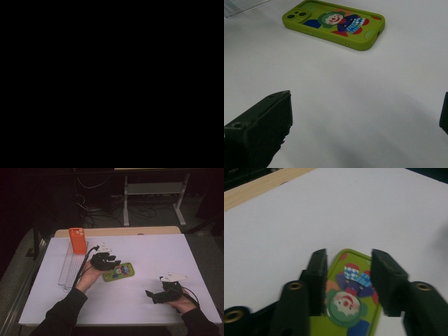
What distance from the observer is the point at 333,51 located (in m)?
0.205

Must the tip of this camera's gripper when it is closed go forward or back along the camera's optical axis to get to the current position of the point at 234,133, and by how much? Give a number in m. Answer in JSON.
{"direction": "back", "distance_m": 0.052}

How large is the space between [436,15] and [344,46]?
6.40 inches

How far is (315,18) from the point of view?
0.237 m

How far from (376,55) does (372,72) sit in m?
0.029

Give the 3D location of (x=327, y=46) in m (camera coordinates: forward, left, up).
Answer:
(0.212, 0.011, 0.052)

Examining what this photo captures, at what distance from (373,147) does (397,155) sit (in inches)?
0.79

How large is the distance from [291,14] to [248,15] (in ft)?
0.313

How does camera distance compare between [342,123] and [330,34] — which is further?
[330,34]

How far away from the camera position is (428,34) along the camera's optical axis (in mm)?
205

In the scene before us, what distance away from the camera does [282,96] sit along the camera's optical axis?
0.083m

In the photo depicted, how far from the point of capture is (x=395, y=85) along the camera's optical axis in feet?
0.527

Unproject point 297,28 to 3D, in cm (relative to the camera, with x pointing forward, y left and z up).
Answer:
(23.5, 5.7, 8.4)

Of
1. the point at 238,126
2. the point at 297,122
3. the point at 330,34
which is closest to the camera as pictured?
the point at 238,126

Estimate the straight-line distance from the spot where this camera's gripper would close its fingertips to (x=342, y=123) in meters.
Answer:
0.047

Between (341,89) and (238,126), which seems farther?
(341,89)

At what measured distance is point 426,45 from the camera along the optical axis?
0.626 feet

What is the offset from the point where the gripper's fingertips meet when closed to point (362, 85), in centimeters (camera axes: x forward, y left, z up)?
(5.5, -0.9, 0.5)

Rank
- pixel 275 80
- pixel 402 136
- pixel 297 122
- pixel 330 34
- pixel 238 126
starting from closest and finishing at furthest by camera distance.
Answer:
pixel 238 126 → pixel 402 136 → pixel 297 122 → pixel 275 80 → pixel 330 34

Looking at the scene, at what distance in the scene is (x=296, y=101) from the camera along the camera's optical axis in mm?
165

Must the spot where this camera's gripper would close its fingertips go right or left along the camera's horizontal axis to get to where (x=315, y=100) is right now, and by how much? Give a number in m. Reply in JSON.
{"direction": "left", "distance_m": 0.041}

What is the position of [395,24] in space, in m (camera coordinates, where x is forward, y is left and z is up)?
(0.226, -0.091, 0.091)

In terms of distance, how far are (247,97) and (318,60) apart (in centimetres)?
9.0

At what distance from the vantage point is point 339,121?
145 millimetres

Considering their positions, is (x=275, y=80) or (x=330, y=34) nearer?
(x=275, y=80)

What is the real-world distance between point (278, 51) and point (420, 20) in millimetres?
218

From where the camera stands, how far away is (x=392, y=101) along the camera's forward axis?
150 millimetres
